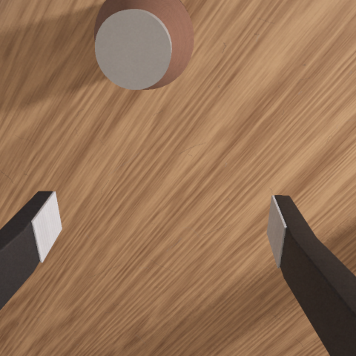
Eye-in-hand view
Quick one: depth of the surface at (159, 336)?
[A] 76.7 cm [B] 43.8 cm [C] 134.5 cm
B
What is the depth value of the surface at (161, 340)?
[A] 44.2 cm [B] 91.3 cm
A
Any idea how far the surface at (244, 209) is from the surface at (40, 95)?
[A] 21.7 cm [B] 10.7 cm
A
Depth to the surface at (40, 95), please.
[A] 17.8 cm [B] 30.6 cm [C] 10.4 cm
B
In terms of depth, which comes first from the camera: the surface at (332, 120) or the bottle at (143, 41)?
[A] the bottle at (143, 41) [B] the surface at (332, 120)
A
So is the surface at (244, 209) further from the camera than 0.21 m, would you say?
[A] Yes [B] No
A
